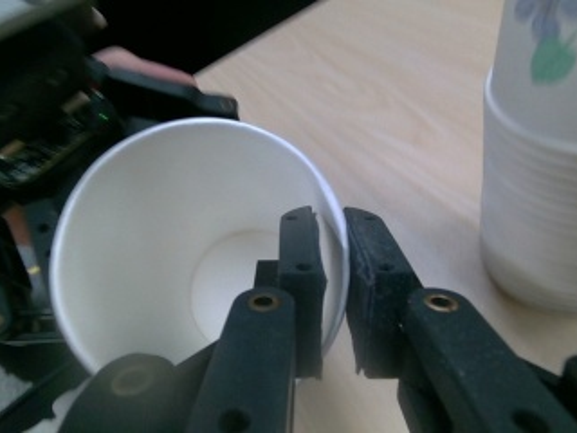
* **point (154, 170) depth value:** 11 centimeters.
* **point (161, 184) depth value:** 11 centimeters.
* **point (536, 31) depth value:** 10 centimeters.
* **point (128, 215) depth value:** 11 centimeters.
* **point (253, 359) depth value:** 5 centimeters.
